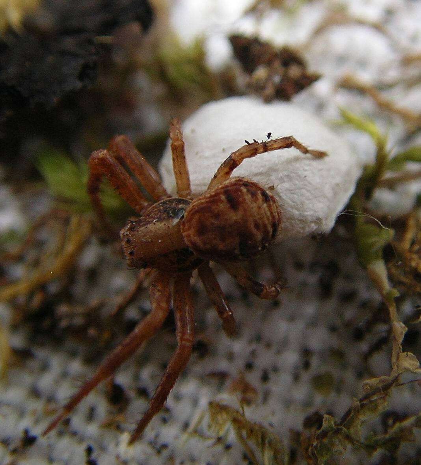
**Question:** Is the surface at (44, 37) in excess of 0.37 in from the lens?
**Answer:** Yep

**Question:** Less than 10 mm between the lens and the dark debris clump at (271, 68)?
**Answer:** Nope

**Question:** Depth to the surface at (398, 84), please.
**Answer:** 2.4 cm

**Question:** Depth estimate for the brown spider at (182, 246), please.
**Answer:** 2.0 cm

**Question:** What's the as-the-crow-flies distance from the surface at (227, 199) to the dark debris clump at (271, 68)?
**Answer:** 0.7 cm

